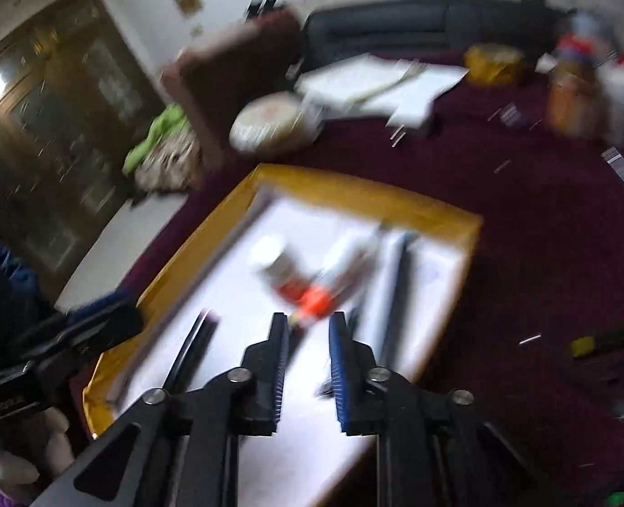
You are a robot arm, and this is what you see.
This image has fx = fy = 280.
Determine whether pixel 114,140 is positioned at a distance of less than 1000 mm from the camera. no
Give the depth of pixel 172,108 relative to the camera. roughly 184.9 cm
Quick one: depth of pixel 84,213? roughly 213.2 cm
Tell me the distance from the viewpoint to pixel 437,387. roughly 14.5 cm
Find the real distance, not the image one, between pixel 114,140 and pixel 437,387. roughly 323.1 cm
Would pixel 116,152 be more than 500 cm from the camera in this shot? no
